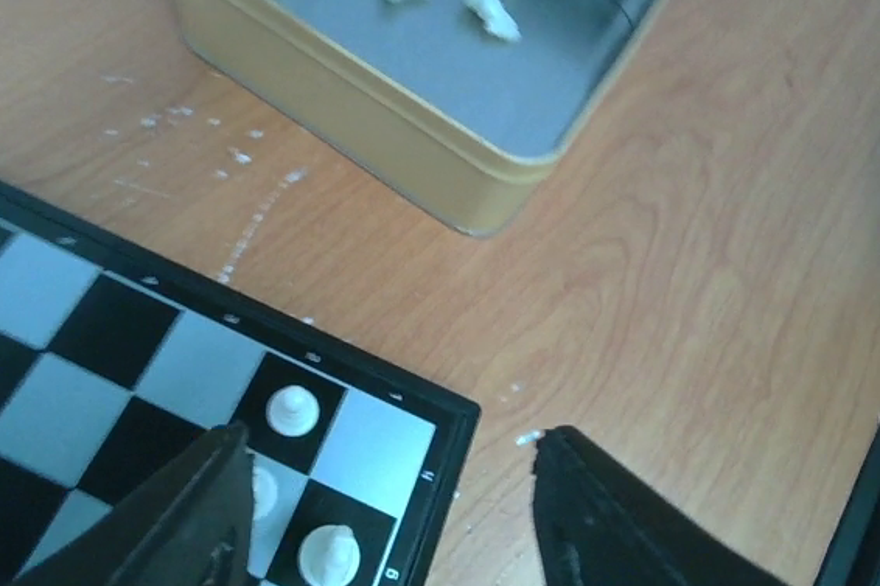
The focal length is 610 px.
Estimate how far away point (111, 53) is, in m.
0.27
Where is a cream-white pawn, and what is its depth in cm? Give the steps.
Position in the image: (327, 552)
Edges: (306, 581), (352, 535)
Size in the image = sqrt((352 - 306)^2 + (581 - 535)^2) = 65 px
Actual size: about 1.9 cm
Distance from the camera = focal length * actual size / size in the image = 610 * 1.9 / 65 = 17.8 cm
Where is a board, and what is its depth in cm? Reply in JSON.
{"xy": [66, 358], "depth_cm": 19.5}
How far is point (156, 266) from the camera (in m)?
0.21
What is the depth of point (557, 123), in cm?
29.6
